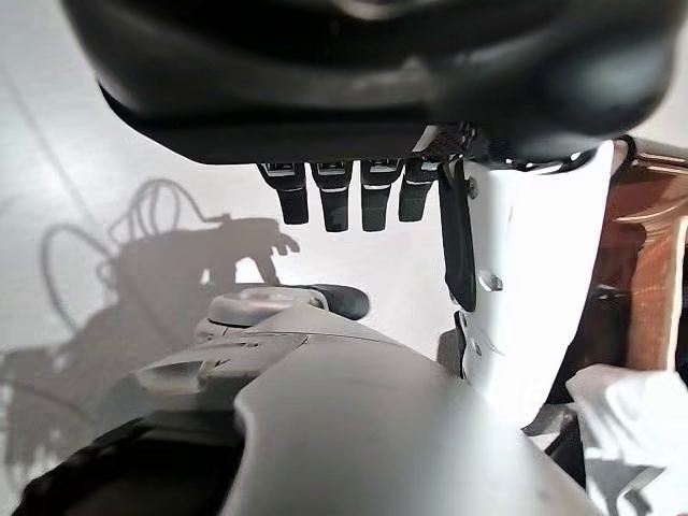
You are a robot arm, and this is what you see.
Checking: how far is the spot at (166, 319) from the spot at (153, 167)?
1. 24.1 centimetres
2. 41.4 centimetres
3. 14.1 centimetres

1. 24.1 centimetres

Checking: how far is the spot at (22, 210) from the spot at (48, 398)?
1. 28.1 centimetres
2. 17.2 centimetres

1. 28.1 centimetres

Checking: how far is the spot at (24, 275) from the spot at (120, 142)?
1. 15.4 centimetres
2. 24.0 centimetres
3. 37.4 centimetres
4. 9.9 centimetres

2. 24.0 centimetres

